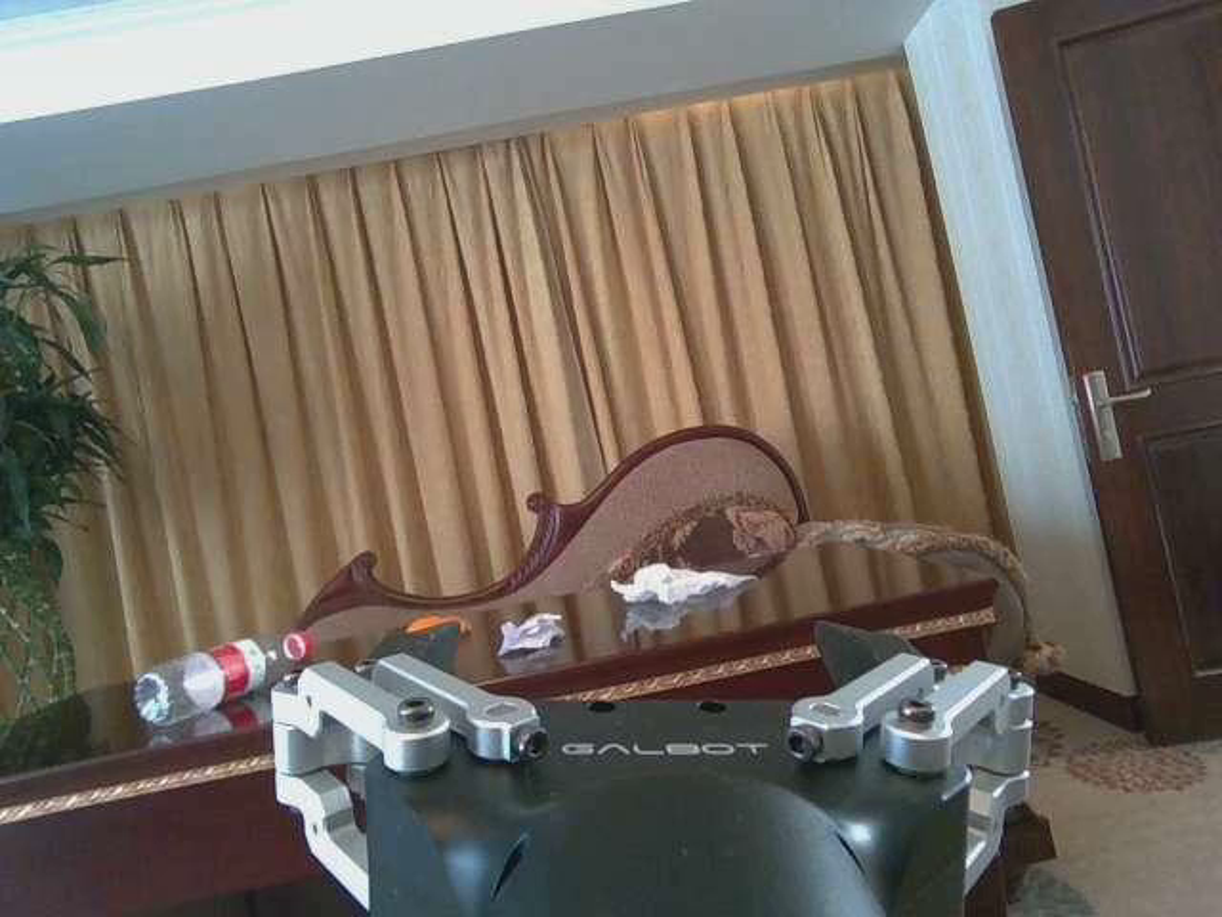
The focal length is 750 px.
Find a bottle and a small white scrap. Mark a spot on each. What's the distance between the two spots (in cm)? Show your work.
Bottle: pixel (193, 682), depth ≈ 77.4 cm
Small white scrap: pixel (537, 631), depth ≈ 79.7 cm
Difference across the image ≈ 36.1 cm
Depth difference = 79.7 - 77.4 = 2.3 cm
Distance = sqrt(difference across the image^2 + depth difference^2) = sqrt(36.1^2 + 2.3^2) = 36.2 cm
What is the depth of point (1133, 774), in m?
1.830
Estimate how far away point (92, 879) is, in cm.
69.1
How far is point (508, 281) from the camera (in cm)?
288.4
